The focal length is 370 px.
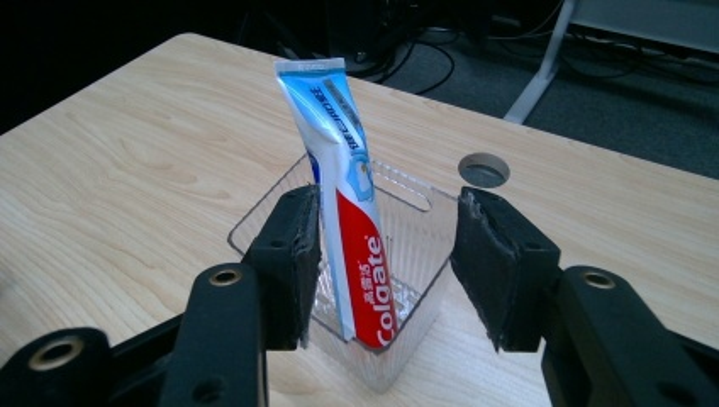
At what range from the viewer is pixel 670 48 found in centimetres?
150.4

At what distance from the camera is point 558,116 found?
1348 mm

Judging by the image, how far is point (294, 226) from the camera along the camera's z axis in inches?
3.28

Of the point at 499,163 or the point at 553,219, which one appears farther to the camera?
the point at 499,163

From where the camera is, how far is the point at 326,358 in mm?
262

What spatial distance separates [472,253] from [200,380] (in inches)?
2.71

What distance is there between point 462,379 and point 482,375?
1.4 cm

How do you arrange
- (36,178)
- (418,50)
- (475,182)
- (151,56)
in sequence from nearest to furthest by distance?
(475,182) → (36,178) → (151,56) → (418,50)

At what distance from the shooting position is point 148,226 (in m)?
0.35

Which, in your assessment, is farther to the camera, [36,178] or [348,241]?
[36,178]

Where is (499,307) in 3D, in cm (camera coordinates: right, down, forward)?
(3.1, 2.3, 8.0)

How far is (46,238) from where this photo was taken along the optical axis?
35.2 cm

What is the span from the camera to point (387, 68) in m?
1.62

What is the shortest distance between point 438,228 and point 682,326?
0.20 metres

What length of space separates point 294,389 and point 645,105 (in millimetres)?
1646

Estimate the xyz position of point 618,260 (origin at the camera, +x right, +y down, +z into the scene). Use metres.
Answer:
(0.210, 0.045, 0.294)

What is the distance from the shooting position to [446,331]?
0.27m

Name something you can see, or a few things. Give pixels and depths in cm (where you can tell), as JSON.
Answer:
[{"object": "Colgate toothpaste tube", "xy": [353, 229], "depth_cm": 16.1}, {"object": "clear plastic bin", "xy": [407, 255]}]
